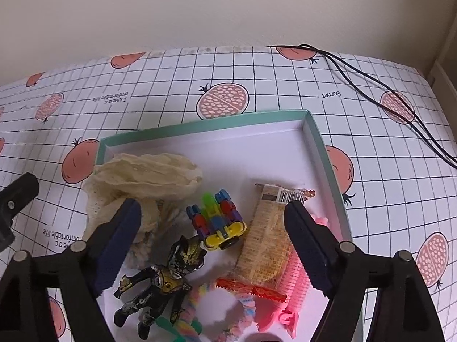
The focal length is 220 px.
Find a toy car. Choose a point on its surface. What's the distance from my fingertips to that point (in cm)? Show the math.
Where the fingertips would meet: pixel (212, 202), depth ~ 12.9 cm
Toy car: pixel (219, 224), depth ~ 15.9 cm
Forward = object depth - fingertip depth = 15.9 - 12.9 = 3.0 cm
Right of the fingertips ~ 0.5 cm
Down from the fingertips ~ 2.6 cm
Distance = sqrt(forward**2 + right**2 + down**2) = sqrt(3.0**2 + 0.5**2 + 2.6**2) = 4.0 cm
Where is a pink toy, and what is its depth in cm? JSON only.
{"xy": [293, 283], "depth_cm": 13.9}
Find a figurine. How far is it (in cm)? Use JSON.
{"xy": [169, 283], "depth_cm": 14.7}
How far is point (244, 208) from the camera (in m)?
0.201
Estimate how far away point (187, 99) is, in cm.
28.9
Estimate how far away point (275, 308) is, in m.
0.130
